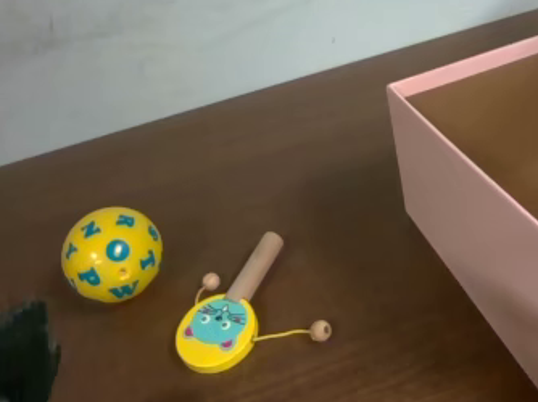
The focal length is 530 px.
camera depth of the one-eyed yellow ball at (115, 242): 0.331 m
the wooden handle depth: 0.349 m
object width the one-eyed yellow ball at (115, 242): 0.062 m
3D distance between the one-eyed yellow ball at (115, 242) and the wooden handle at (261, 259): 0.094 m
